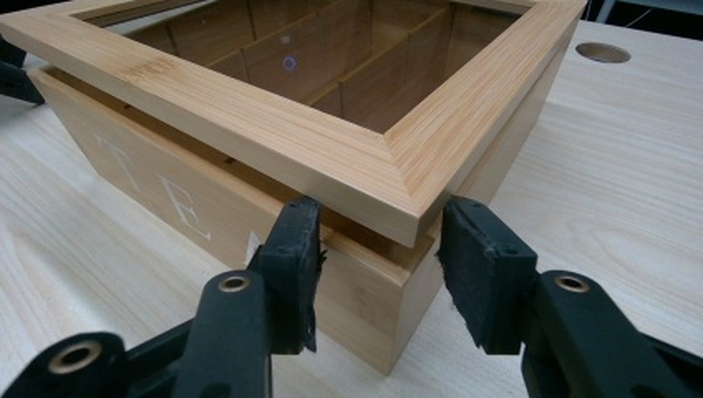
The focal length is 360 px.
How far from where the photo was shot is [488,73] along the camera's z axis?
0.433 ft

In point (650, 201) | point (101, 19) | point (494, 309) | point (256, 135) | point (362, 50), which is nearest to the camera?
point (494, 309)

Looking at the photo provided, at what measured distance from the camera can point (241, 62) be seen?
0.21 meters

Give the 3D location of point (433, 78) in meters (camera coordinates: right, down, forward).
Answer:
(0.064, -0.093, 0.275)

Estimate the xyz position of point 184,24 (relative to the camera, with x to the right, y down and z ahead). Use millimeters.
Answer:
(-110, -117, 237)

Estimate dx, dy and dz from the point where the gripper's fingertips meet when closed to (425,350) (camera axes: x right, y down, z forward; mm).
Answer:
(25, 59, 48)

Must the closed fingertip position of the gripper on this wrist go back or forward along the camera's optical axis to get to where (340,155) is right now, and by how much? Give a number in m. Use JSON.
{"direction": "back", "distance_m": 0.023}

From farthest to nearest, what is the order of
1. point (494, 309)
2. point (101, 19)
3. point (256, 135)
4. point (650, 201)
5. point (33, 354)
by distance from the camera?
point (650, 201)
point (101, 19)
point (33, 354)
point (256, 135)
point (494, 309)

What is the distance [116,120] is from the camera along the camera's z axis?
0.526ft

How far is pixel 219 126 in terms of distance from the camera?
9.8cm

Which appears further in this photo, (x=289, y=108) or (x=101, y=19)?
(x=101, y=19)

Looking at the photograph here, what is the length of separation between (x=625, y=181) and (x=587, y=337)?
23.4cm

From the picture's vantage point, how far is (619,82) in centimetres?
32.6

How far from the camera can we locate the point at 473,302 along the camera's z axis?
0.08m

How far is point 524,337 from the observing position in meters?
0.07

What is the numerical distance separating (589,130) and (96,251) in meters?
0.34

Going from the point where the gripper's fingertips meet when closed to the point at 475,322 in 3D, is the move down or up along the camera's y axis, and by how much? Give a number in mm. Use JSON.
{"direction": "down", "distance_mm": 18}

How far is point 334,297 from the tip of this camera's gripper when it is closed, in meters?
0.03

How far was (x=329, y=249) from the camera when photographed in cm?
9.8

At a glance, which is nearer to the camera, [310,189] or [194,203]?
[310,189]

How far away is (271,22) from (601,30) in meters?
0.38

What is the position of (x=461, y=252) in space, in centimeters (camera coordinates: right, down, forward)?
(2.6, 1.2, 8.2)

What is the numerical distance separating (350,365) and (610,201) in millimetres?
189

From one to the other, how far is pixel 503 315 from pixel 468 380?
97 millimetres

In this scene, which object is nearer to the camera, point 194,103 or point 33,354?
point 194,103

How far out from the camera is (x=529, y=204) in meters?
0.22

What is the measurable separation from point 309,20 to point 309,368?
212 millimetres
